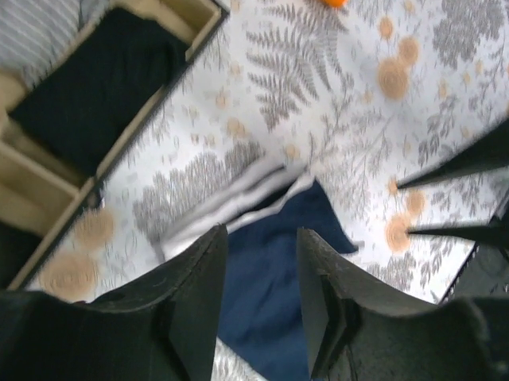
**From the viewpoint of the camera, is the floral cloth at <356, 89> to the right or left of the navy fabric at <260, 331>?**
Right.

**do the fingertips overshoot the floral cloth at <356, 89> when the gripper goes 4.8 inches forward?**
Nope.

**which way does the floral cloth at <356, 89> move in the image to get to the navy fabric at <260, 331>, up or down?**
Down.

